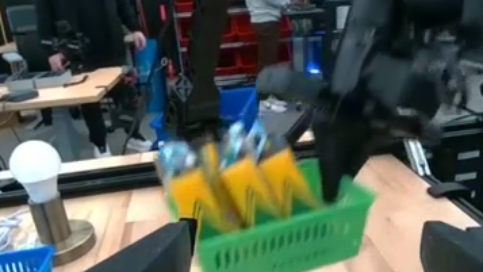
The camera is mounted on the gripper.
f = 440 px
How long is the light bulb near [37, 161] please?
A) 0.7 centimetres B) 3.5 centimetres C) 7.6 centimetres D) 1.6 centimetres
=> C) 7.6 centimetres
